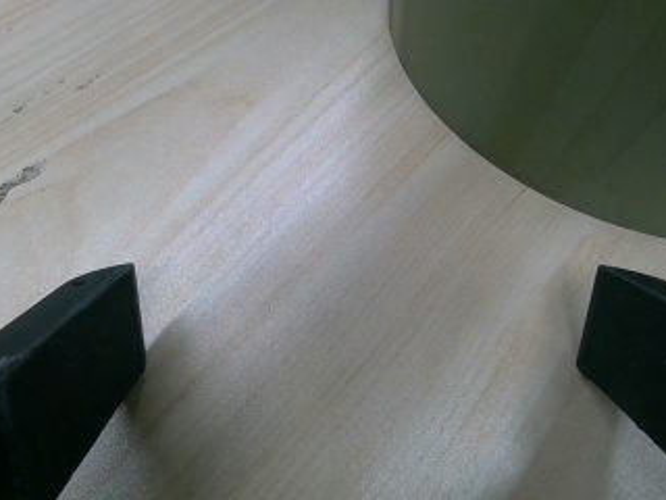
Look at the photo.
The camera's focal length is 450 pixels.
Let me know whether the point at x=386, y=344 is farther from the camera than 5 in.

no

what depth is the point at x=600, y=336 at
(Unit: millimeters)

Roughly 82 mm from the viewpoint.

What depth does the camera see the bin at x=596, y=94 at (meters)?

Roughly 0.088 m.

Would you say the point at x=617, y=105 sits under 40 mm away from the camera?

no

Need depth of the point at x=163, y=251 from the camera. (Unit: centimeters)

About 10.7 cm.

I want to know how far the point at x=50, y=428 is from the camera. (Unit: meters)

It's roughly 0.059 m from the lens.

